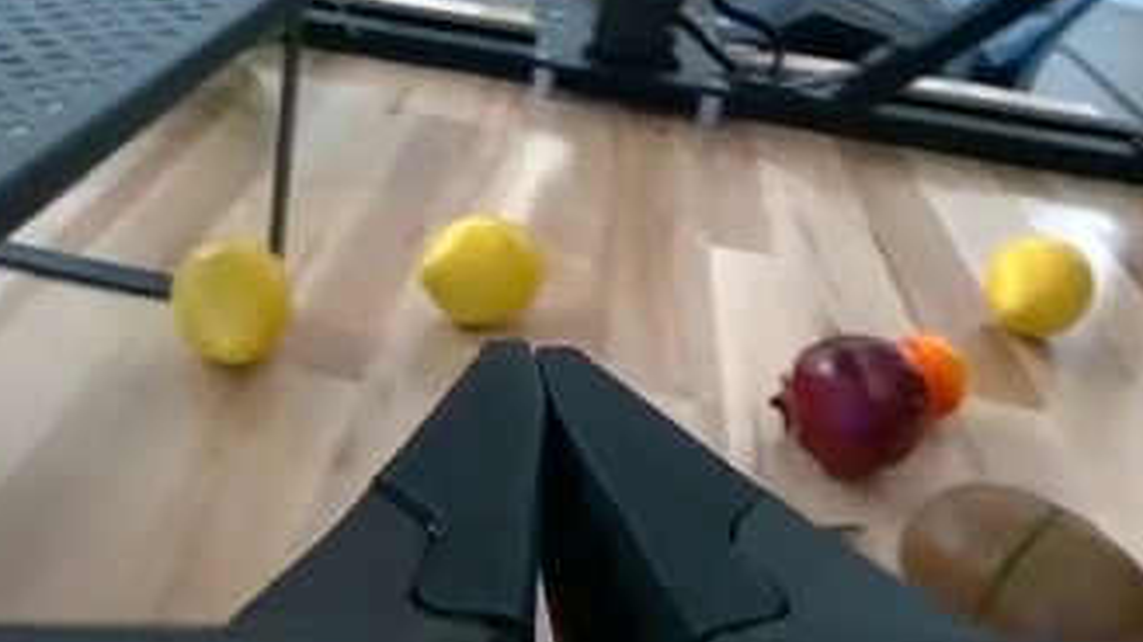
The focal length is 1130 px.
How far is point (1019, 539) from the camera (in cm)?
31.0
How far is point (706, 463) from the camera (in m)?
0.08
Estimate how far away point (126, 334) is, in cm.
42.0
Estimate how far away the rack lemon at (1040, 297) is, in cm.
50.3
